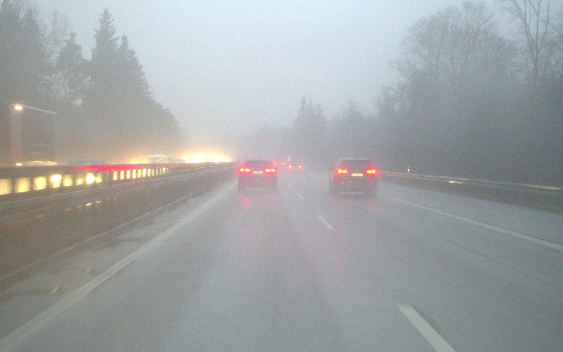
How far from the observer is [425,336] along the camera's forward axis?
350 inches

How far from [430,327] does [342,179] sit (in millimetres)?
32556

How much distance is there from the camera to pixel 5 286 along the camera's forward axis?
1126 centimetres

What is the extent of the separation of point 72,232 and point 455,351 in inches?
427

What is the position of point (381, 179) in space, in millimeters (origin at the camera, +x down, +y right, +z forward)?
(308, 4233, 41868)

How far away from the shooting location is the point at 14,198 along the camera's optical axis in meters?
16.6

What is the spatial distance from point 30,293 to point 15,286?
0.77ft

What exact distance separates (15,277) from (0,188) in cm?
428

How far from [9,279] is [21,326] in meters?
2.70

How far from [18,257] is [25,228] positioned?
164 inches

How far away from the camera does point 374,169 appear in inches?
1646

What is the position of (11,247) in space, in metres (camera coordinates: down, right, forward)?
(1.06, -3.80, 14.23)

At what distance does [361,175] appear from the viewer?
4187cm

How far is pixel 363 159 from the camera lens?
41.8m

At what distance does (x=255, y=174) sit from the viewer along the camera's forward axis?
46.1 meters

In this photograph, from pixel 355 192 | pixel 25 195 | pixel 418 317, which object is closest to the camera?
pixel 418 317

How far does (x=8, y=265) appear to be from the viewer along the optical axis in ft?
39.9

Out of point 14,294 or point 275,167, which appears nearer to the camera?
point 14,294

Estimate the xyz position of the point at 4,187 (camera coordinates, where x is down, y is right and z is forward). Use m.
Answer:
(0.23, -4.32, 15.78)

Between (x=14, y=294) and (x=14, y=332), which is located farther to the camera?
(x=14, y=294)

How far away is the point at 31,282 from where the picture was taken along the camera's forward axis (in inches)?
485

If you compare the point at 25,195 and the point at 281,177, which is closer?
the point at 25,195

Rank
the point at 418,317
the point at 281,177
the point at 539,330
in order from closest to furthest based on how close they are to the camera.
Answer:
the point at 539,330 → the point at 418,317 → the point at 281,177
